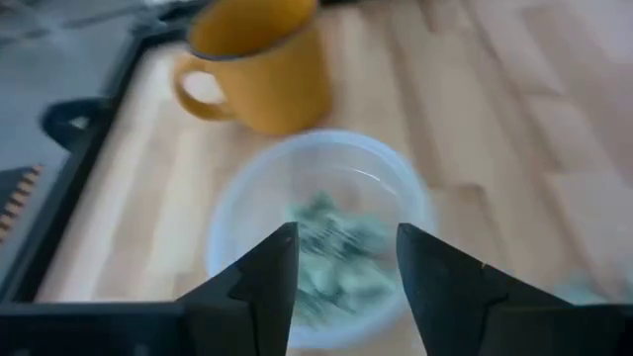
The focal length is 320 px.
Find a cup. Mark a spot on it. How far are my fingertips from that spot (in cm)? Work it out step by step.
Where the fingertips would meet: pixel (348, 237), depth ~ 11.0 cm
Cup: pixel (253, 40), depth ~ 29.9 cm
Forward = object depth - fingertip depth = 29.9 - 11.0 = 18.9 cm
Right of the fingertips ~ -7.2 cm
Down from the fingertips ~ -15.2 cm
Distance = sqrt(forward**2 + right**2 + down**2) = sqrt(18.9**2 + (-7.2)**2 + (-15.2)**2) = 25.3 cm
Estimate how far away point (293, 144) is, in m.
0.178
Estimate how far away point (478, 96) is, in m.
0.273
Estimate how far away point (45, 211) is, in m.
0.291
